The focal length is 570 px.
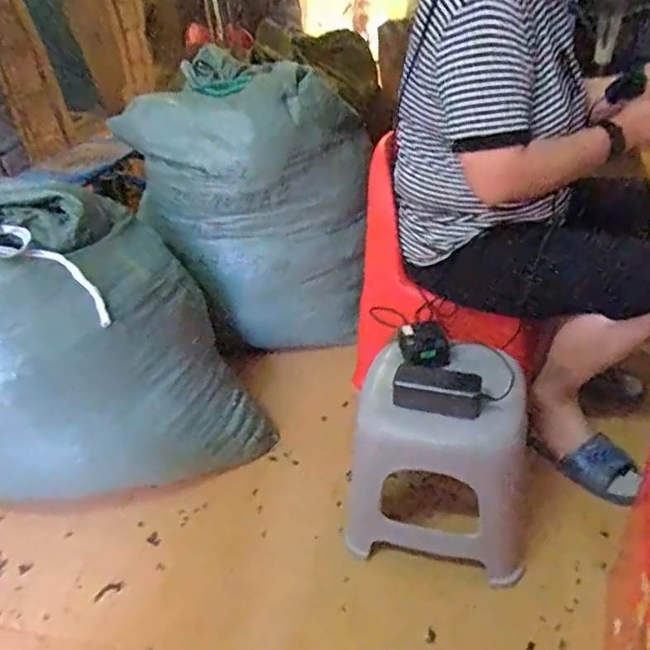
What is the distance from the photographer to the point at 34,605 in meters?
1.074

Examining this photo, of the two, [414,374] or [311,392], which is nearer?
[414,374]

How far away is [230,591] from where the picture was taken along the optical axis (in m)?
1.041

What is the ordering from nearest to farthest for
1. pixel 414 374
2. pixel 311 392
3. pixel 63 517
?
pixel 414 374, pixel 63 517, pixel 311 392

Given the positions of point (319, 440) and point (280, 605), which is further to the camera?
point (319, 440)

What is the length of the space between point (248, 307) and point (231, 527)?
578mm

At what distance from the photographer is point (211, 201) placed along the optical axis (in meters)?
1.355

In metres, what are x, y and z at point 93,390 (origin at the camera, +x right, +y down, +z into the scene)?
(-0.421, 0.119, 1.041)

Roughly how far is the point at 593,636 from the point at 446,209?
2.458ft

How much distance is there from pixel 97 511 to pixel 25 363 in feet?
1.331

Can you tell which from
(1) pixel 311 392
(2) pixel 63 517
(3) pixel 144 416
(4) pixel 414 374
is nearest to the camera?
(4) pixel 414 374

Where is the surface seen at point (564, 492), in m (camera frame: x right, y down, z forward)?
(0.467, 0.327, 1.119)

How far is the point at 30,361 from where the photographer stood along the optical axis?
985mm

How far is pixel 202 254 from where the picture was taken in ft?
4.707

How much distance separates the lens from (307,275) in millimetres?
1510

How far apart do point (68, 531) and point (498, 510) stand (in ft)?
2.841

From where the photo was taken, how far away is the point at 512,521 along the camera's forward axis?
1.077 m

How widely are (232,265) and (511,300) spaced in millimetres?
684

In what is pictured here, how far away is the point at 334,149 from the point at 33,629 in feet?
3.844

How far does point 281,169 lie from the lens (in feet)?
4.380

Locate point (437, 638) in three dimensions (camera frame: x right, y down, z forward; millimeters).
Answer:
(183, 507, 929)

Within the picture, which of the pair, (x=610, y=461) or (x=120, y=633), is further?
(x=610, y=461)

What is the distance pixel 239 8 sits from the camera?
1655mm
